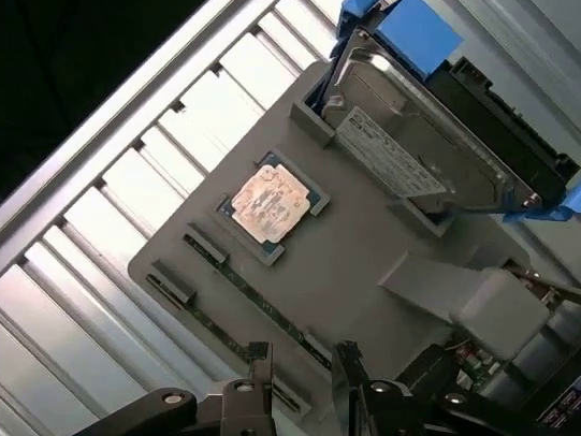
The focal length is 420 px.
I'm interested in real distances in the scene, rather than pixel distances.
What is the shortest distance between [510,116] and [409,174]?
76mm

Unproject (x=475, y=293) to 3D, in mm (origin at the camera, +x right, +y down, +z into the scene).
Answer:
(75, 31, 173)

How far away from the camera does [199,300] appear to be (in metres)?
0.30

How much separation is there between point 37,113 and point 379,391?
1217 millimetres

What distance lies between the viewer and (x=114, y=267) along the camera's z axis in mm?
305

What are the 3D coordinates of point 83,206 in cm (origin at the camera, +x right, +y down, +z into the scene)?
(-15.1, -0.8, 30.3)

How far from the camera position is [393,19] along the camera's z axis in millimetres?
152

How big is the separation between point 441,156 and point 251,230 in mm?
142

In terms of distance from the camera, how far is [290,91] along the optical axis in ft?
1.00

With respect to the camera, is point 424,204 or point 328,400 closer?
point 424,204

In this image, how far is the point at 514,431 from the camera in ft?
0.28

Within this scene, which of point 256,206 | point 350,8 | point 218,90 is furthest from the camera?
point 218,90

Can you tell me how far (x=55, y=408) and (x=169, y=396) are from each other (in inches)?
10.39

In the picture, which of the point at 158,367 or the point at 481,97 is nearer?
the point at 481,97

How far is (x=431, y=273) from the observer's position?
239mm

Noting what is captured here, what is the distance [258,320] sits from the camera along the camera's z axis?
299mm

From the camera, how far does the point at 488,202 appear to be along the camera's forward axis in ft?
0.61

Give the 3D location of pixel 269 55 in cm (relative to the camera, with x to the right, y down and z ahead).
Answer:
(-1.6, -11.9, 30.9)

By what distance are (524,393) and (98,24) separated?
119.8 centimetres

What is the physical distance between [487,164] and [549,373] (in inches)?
9.17

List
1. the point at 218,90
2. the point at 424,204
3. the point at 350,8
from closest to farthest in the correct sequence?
the point at 350,8 → the point at 424,204 → the point at 218,90

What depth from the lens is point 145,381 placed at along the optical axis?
0.993ft

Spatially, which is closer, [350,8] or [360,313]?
[350,8]
